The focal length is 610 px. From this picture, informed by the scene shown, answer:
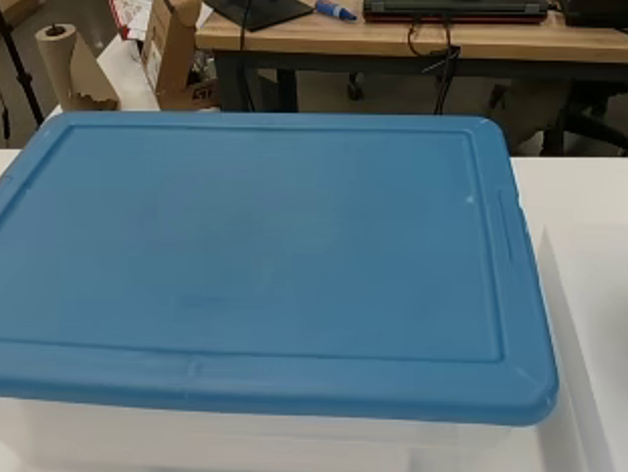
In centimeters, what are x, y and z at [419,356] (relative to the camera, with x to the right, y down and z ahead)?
(6.0, 6.9, 35.1)

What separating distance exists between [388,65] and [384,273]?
2.959 ft

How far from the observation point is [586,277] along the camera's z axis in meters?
0.545

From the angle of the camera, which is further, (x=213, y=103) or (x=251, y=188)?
(x=213, y=103)

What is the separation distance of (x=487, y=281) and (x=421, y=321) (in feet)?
0.184

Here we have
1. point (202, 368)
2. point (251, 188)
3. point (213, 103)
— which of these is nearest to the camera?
point (202, 368)

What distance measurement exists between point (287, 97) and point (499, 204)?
156.6 centimetres

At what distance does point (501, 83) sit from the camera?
2.335 metres

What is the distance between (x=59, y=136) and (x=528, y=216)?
0.486 m

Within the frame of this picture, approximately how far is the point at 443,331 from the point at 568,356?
0.669 feet

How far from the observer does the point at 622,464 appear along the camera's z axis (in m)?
0.420

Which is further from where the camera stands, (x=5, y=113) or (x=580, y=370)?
(x=5, y=113)

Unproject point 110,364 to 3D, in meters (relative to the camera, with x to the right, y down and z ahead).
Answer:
(-0.116, 0.073, 0.352)

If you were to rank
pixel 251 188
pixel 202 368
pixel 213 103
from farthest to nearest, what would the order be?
pixel 213 103
pixel 251 188
pixel 202 368

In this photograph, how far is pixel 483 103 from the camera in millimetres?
2342

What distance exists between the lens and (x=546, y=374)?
0.335m

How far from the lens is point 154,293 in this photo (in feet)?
1.300

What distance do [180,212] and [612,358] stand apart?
35.4 centimetres

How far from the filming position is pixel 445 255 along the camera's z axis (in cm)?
41.3

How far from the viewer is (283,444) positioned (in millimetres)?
448

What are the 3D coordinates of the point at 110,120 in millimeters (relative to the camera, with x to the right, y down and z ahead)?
(-184, -105, 559)

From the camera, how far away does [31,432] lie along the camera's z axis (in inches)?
18.41

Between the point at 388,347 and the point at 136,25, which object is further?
the point at 136,25
